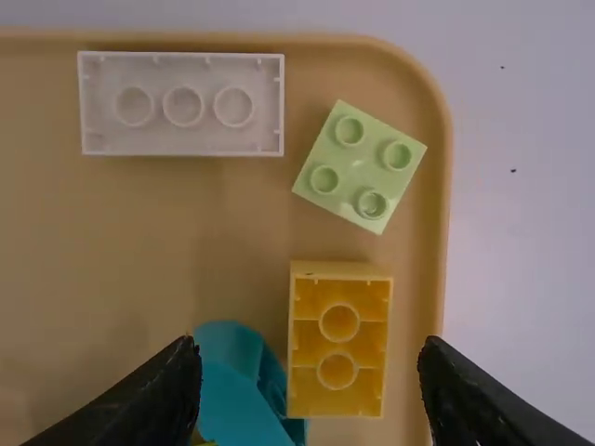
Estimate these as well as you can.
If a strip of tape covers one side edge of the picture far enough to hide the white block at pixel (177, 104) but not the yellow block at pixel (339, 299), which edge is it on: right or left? left
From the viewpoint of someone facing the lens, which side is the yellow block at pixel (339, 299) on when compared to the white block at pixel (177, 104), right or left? left
